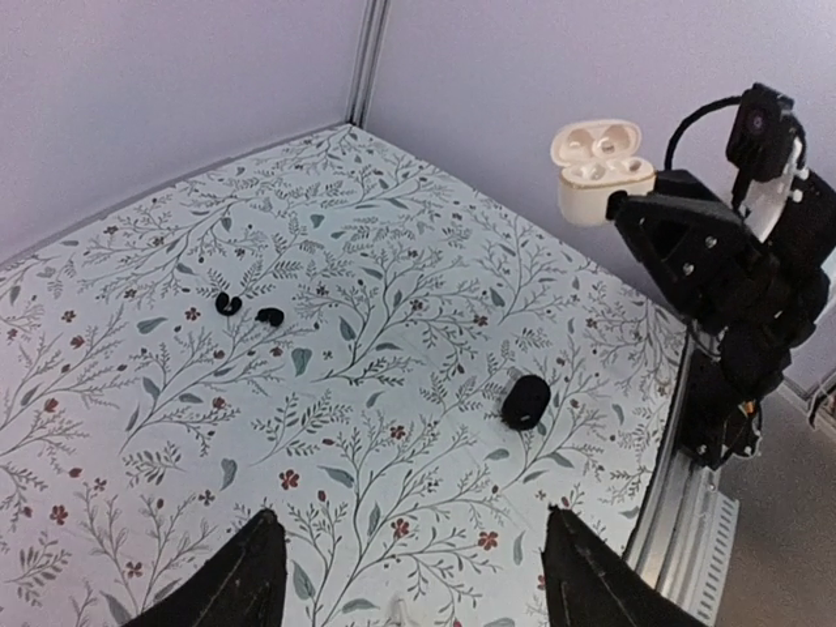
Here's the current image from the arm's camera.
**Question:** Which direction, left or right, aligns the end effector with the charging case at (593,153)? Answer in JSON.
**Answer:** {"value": "right"}

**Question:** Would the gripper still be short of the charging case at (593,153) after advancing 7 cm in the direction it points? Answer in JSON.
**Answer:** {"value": true}

